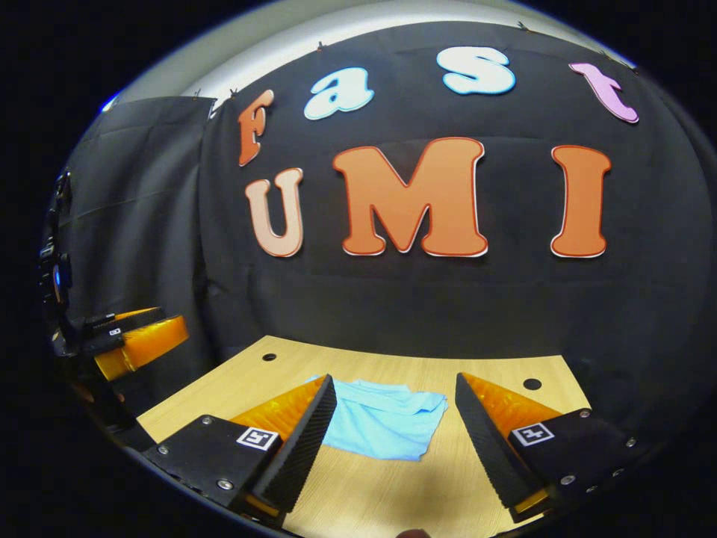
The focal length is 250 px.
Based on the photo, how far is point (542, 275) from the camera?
442mm

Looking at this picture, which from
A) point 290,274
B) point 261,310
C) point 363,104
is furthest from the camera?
point 261,310

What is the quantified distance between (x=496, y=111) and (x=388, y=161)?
0.31 meters

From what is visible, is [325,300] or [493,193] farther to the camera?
[325,300]

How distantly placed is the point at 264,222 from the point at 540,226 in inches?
30.48

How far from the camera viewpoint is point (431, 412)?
16.22 inches

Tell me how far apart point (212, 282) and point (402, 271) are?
27.12 inches

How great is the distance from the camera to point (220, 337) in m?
0.78

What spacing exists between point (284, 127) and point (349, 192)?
0.36 meters

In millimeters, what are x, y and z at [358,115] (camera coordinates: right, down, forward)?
(-17, -458, 511)

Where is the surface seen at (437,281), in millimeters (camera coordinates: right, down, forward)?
(190, 34, 555)

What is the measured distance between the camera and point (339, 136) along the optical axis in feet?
1.79

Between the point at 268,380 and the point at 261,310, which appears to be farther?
the point at 261,310

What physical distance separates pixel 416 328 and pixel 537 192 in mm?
505

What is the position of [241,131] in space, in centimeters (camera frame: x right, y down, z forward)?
(-46.1, -57.8, 68.0)

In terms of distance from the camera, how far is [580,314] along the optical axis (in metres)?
0.42

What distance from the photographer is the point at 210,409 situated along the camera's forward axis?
0.42 metres

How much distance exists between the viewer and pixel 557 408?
0.30 metres

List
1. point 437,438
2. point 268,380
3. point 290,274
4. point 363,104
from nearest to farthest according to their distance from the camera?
point 437,438 < point 363,104 < point 268,380 < point 290,274

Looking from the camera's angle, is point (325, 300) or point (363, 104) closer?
point (363, 104)

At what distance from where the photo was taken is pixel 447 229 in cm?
50.6

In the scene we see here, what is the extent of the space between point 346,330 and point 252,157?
28.89 inches

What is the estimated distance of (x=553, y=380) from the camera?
0.40 meters
